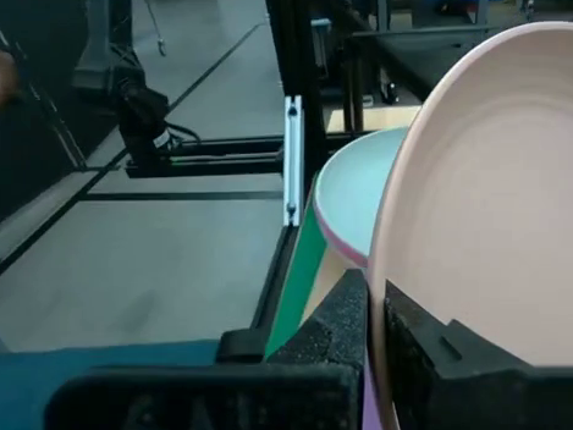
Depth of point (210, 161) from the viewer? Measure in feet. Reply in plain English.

I'd estimate 1.9 ft.

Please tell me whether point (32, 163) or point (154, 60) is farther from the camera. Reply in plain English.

That would be point (154, 60).

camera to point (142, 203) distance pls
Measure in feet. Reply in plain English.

6.8 ft, roughly.

